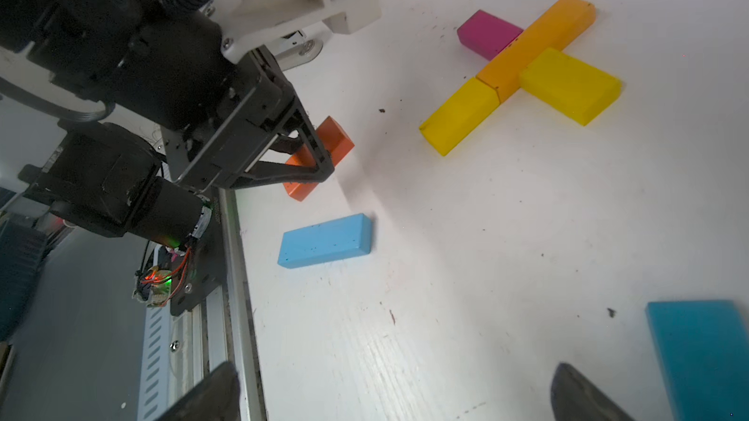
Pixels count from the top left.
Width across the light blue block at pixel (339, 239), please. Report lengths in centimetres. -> 3.1 centimetres
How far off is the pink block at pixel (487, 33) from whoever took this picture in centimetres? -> 27.8 centimetres
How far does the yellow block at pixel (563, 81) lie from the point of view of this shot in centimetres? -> 22.0 centimetres
